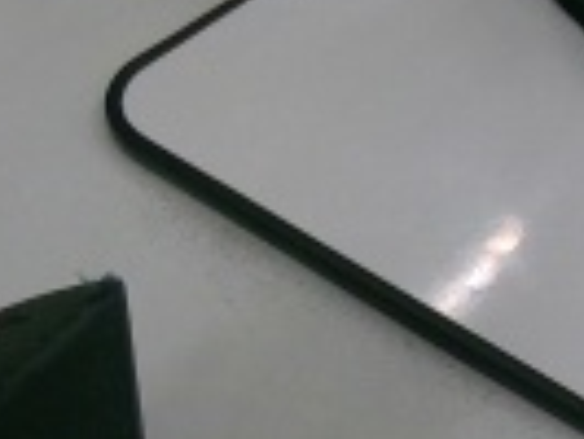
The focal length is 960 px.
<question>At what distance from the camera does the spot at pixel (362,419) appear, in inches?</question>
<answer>6.4 in</answer>
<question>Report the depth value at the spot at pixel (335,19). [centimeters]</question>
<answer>23.3 cm</answer>
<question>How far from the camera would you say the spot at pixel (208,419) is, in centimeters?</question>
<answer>16.6 cm</answer>
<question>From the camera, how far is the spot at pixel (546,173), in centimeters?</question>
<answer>19.5 cm</answer>
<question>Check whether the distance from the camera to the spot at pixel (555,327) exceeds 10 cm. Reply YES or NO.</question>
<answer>YES</answer>
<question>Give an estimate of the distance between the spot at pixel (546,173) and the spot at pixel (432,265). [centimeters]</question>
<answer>3.5 cm</answer>
